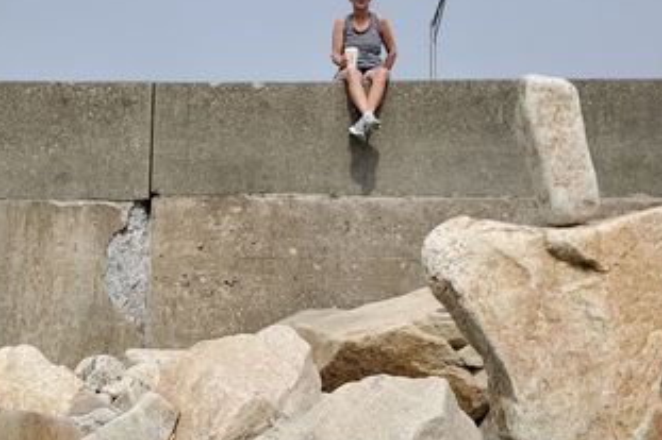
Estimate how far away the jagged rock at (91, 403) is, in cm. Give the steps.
Edge pixels: (67, 413), (110, 398)
Actual size ~ 19.8 cm
Size in the image = sqrt((110 - 67)**2 + (413 - 398)**2) = 46 px
Focal length ~ 1120 px
Depth = focal length * actual size / size in the image = 1120 * 19.8 / 46 = 482.1 cm
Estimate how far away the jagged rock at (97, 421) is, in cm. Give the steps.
Edge pixels: (73, 424), (119, 410)
Actual size ~ 20.1 cm
Size in the image = sqrt((119 - 73)**2 + (424 - 410)**2) = 48 px
Depth = focal length * actual size / size in the image = 1120 * 20.1 / 48 = 469.0 cm
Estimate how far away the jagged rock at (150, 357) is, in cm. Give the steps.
Edge pixels: (123, 353), (185, 351)
Actual size ~ 31.9 cm
Size in the image = sqrt((185 - 123)**2 + (353 - 351)**2) = 62 px
Depth = focal length * actual size / size in the image = 1120 * 31.9 / 62 = 576.3 cm
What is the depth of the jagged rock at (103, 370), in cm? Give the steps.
Edge pixels: (87, 387), (117, 357)
Actual size ~ 20.9 cm
Size in the image = sqrt((117 - 87)**2 + (387 - 357)**2) = 42 px
Depth = focal length * actual size / size in the image = 1120 * 20.9 / 42 = 557.3 cm
